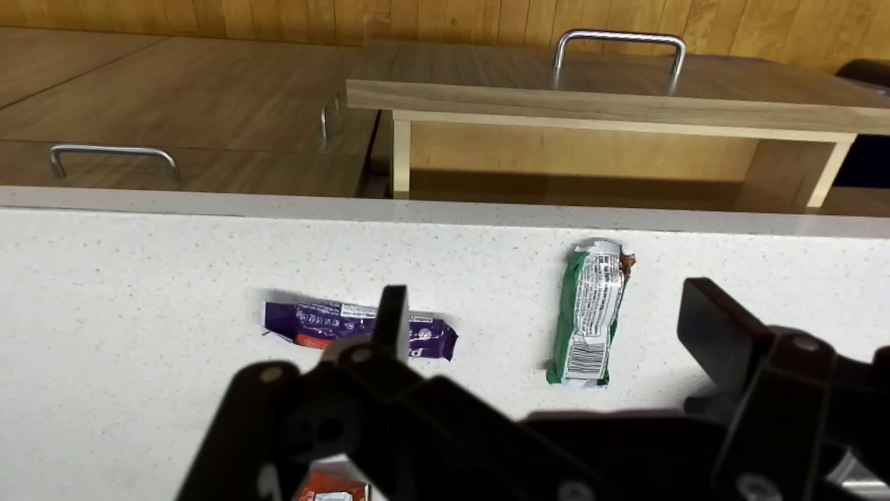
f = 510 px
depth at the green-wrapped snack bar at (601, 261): 36.8 centimetres
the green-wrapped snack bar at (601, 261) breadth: 4.3 centimetres
